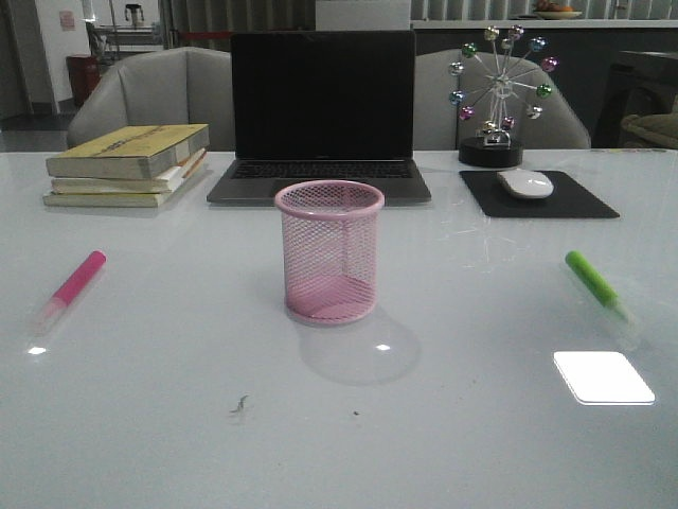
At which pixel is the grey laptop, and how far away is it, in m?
(306, 106), 0.866 m
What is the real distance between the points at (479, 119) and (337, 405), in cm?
91.5
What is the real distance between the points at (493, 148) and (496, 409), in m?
0.617
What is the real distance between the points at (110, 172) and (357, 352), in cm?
46.2
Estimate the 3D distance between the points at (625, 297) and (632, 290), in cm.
1.9
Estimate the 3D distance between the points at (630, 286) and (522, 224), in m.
0.169
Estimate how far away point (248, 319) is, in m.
0.446
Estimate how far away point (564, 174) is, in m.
0.847
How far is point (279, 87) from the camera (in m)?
0.862
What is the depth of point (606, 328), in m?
0.427
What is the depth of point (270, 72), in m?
0.856
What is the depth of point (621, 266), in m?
0.534
